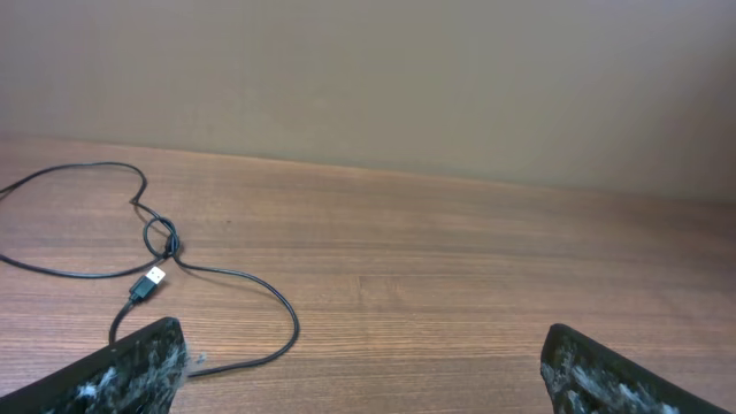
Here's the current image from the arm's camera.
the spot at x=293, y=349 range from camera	296mm
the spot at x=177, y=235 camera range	391mm
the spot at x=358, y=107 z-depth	594mm
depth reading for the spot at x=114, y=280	327mm
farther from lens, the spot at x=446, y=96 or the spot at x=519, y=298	the spot at x=446, y=96
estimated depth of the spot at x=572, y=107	641mm
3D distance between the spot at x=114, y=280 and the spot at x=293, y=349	175mm
